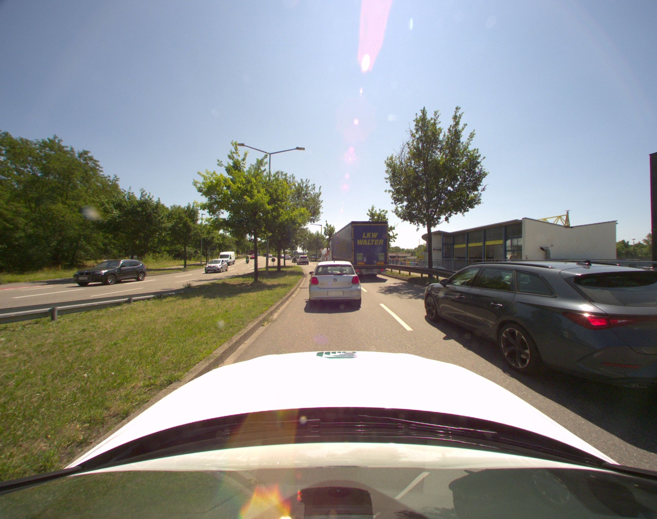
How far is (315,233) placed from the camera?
205ft

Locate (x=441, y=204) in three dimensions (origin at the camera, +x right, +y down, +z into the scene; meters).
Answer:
(5.80, -2.82, 13.12)

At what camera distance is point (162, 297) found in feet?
29.2

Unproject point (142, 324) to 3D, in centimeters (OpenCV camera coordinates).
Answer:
(-423, 145, 544)

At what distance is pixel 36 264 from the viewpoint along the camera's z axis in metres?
24.1

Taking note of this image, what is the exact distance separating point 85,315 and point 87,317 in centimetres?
35

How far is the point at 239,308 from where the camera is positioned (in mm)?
6887

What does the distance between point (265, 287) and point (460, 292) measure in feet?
31.6

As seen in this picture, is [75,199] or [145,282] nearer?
[145,282]

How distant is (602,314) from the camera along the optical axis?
7.98 feet

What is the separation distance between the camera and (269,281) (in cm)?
1554

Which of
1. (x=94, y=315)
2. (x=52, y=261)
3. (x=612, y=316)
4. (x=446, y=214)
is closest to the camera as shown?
(x=612, y=316)

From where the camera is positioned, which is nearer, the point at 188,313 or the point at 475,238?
the point at 188,313

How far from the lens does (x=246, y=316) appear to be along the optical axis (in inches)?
229

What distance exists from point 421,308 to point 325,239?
1728 inches

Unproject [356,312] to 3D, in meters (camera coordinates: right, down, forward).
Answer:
(0.67, 1.52, 6.96)

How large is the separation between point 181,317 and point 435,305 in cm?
617

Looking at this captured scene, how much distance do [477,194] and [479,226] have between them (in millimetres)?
20377

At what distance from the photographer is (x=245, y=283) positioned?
48.3ft

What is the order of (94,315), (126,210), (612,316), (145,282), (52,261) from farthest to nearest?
1. (52,261)
2. (126,210)
3. (145,282)
4. (94,315)
5. (612,316)

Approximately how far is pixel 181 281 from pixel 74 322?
43.6ft

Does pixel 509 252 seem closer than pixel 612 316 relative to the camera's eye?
No

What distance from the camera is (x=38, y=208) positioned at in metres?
27.0
